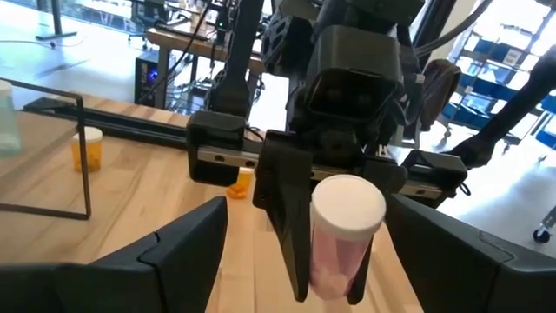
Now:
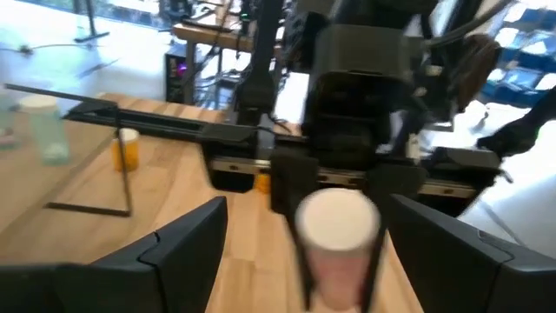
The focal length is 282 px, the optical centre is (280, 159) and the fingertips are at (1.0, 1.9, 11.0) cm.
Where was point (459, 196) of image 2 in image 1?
[428, 197]
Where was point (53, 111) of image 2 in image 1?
[6, 96]
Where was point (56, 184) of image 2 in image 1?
[3, 179]
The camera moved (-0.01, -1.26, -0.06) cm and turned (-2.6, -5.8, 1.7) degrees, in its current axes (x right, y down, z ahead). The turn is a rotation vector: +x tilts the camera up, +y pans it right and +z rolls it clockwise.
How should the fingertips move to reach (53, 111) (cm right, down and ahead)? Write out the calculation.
In image 1: (6, 96)
Lens distortion: small
With the camera's turn undone = (6, 96) rotated by (2.6, 5.8, -1.7) degrees = (53, 96)
Parallax in y = 96 - 111 = -15 px
Pixels from centre = 96 - 159 = -63 px
Depth = (focal length · move down - pixels from centre · move ahead) / parallax = (282 · (-1.26) - (-63) · (-0.06)) / (-15) = (-355.32 - 3.78) / (-15) = -359.1 / (-15) = 23.9 cm
Right of the camera ≈ -19.5 cm
Down from the camera ≈ -4.1 cm
From the fingertips = (right, down, depth) - fingertips = (-19.5, -4.1, 23.9) - (1.0, 1.9, 11.0) = (-20.5, -6.0, 12.9) cm
Is that point where the fingertips would close? no
